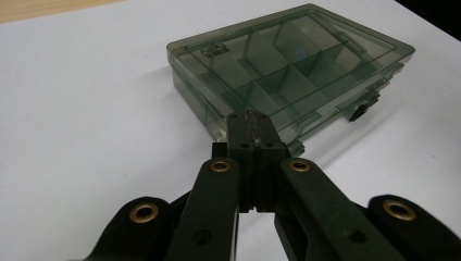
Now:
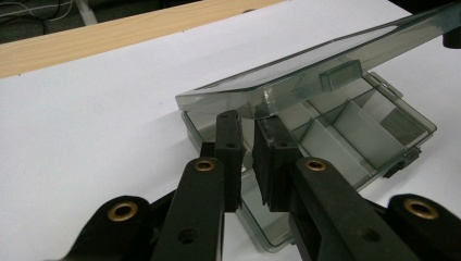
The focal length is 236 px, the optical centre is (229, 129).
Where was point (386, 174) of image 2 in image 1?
[352, 118]
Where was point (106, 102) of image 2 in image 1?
[90, 56]
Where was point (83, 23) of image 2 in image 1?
out of view
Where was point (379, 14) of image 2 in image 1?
out of view
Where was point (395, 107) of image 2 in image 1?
[360, 60]
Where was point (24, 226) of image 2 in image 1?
[19, 163]
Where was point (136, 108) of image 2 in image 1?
[122, 62]
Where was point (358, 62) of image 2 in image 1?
moved
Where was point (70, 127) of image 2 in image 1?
[55, 78]
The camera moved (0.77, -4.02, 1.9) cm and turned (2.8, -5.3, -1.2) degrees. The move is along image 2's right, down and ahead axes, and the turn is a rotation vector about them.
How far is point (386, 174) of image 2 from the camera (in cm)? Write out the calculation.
Same point in image 1: (352, 118)
Lens distortion: small
With the camera's turn undone = (352, 118) rotated by (-2.8, 5.3, 1.2) degrees = (381, 132)
Parallax in y = 132 - 174 = -42 px
Pixels from centre = 132 - 129 = 3 px
Depth = (focal length * move down - pixels from centre * move ahead) / parallax = (236 * (-4.02) - 3 * 1.9) / (-42) = (-948.72 - 5.7) / (-42) = -954.42 / (-42) = 22.7 cm
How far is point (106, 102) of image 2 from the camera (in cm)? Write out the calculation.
Same point in image 1: (90, 56)
Lens distortion: small
With the camera's turn undone = (90, 56) rotated by (-2.8, 5.3, 1.2) degrees = (121, 69)
Parallax in y = 69 - 102 = -33 px
Pixels from centre = 69 - 129 = -60 px
Depth = (focal length * move down - pixels from centre * move ahead) / parallax = (236 * (-4.02) - (-60) * 1.9) / (-33) = (-948.72 - (-114)) / (-33) = -834.72 / (-33) = 25.3 cm
